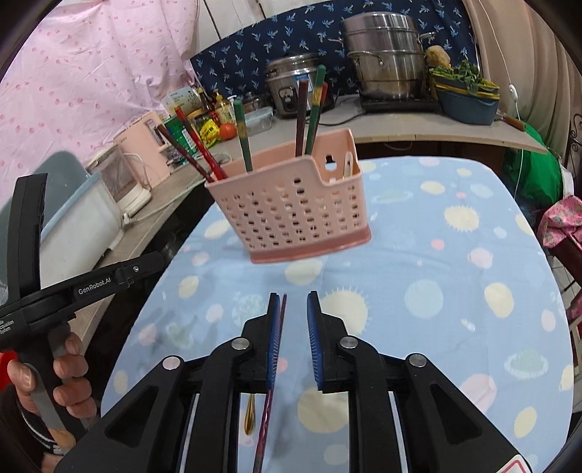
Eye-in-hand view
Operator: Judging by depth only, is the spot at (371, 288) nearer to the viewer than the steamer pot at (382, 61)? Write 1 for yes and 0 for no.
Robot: 1
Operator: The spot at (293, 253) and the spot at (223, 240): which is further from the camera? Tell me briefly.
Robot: The spot at (223, 240) sits farther back.
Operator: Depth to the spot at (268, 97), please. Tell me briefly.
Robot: About 91.6 cm.
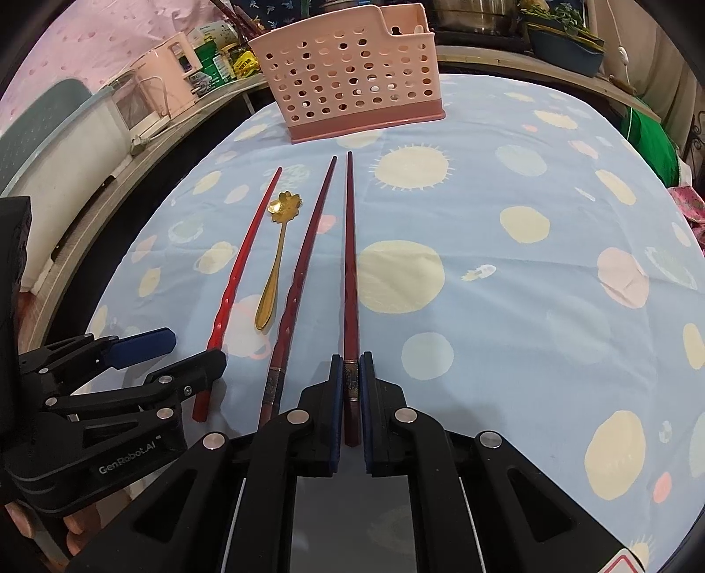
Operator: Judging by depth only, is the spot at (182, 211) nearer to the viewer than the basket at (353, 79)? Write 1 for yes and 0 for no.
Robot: 0
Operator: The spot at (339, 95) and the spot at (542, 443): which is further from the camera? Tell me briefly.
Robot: The spot at (339, 95) sits farther back.
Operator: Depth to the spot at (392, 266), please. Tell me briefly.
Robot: About 15.6 cm.
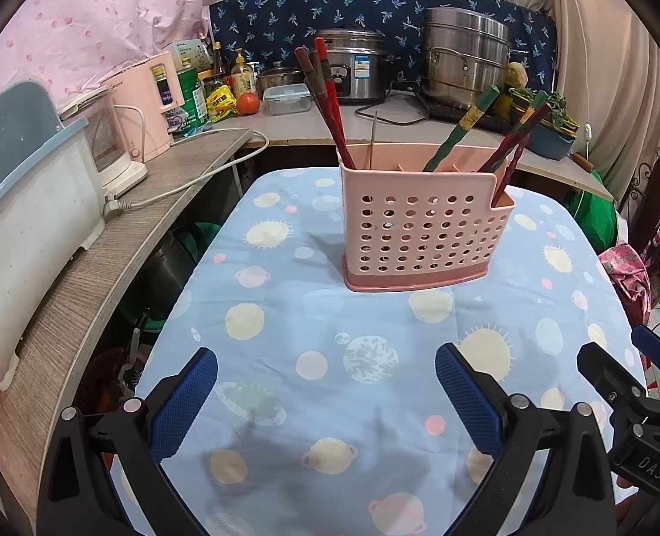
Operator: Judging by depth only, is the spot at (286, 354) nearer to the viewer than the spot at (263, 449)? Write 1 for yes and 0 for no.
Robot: 0
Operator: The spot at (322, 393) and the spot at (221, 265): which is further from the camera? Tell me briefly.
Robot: The spot at (221, 265) sits farther back.
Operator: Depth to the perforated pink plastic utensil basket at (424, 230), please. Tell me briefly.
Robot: About 23.7 cm.
